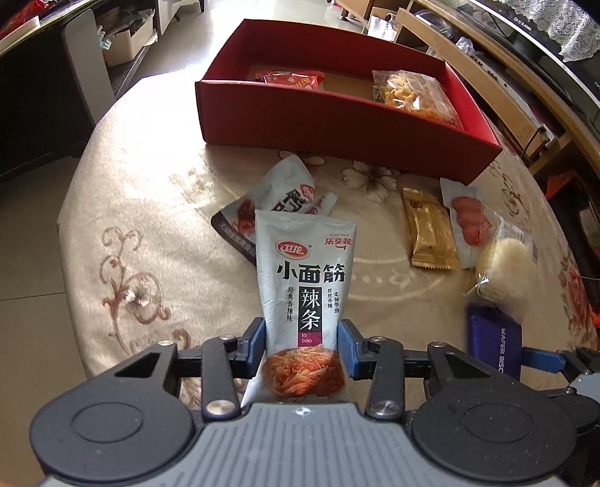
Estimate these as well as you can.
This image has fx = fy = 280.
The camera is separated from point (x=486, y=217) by 23.3 centimetres.
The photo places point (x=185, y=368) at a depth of 8.8 centimetres.
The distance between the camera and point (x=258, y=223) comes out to 15.5 centimetres.
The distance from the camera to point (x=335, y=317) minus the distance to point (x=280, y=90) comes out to -3.4 centimetres.
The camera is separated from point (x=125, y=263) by 17.0 centimetres.
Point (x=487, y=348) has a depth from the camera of 18.1 centimetres.
